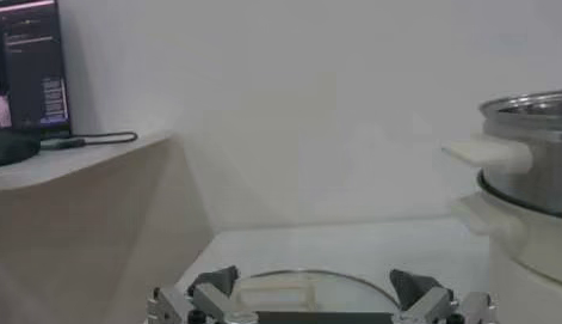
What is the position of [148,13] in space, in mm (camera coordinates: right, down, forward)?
(-231, -258, 709)

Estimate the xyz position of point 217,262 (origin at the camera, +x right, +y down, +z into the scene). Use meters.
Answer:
(-0.100, 0.161, 0.627)

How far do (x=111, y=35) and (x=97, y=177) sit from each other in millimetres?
272

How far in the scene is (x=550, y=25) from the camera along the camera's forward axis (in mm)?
595

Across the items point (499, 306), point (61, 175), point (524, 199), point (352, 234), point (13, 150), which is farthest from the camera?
point (352, 234)

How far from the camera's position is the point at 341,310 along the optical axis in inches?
18.06

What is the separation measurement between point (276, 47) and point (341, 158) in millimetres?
222

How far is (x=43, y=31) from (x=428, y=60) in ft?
2.215

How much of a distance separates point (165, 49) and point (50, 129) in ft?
0.845

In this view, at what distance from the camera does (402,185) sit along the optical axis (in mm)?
687

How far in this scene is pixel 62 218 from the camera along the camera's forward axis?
2.720 ft

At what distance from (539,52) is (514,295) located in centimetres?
44.2

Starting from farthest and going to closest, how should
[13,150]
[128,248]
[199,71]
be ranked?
[128,248] → [199,71] → [13,150]

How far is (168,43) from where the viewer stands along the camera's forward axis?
28.08 inches

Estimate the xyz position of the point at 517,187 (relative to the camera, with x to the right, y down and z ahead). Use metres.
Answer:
(0.197, 0.021, 0.315)

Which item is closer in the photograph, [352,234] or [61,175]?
[61,175]

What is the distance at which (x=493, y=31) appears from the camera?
0.612m

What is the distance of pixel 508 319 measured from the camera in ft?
1.161

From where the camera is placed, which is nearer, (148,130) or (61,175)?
(61,175)

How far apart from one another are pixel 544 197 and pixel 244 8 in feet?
1.799

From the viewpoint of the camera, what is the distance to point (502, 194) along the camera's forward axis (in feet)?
1.104

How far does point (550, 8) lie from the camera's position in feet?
1.936

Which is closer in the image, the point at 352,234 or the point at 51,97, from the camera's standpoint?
the point at 352,234
